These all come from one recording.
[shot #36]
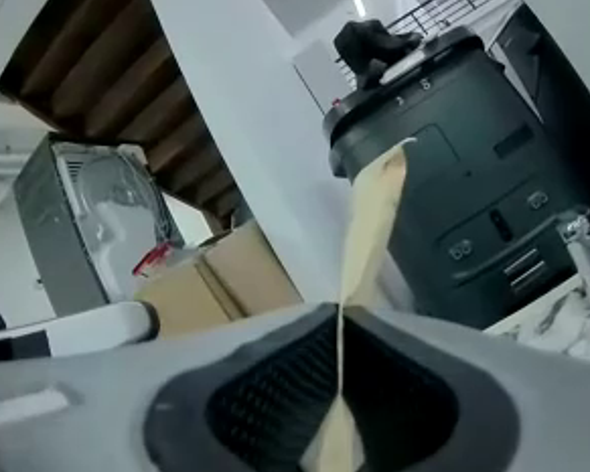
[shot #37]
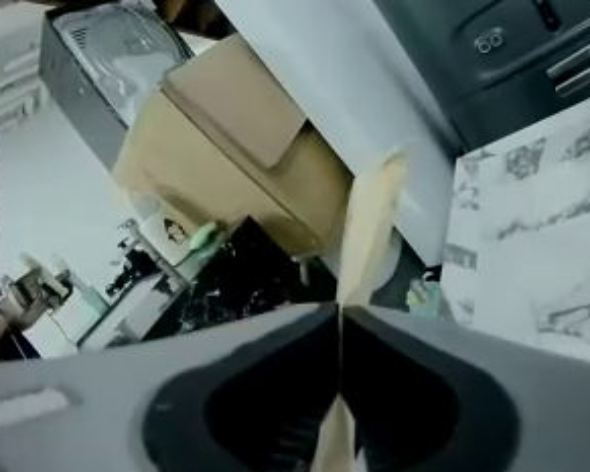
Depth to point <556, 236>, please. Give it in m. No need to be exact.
Along the camera's viewing axis, point <556, 236> is 0.2m out.

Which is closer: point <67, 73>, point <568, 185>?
Of point <67, 73> and point <568, 185>, the shallower in depth is point <568, 185>.

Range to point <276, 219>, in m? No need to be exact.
From the viewpoint of this photo, point <276, 219> is 0.6m away.

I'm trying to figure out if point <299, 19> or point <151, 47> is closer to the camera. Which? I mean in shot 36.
In the comparison between point <299, 19> and point <151, 47>, the closer to the camera is point <151, 47>.

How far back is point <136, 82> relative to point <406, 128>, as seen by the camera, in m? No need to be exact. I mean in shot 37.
Relative to point <406, 128>, point <136, 82> is further back by 0.4m.

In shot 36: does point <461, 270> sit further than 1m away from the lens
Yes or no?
No.

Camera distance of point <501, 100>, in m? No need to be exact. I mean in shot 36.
The image puts point <501, 100> at a depth of 0.6m.

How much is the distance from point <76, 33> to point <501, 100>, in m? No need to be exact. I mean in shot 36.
As the crow flies, point <76, 33> to point <501, 100> is 2.1m.

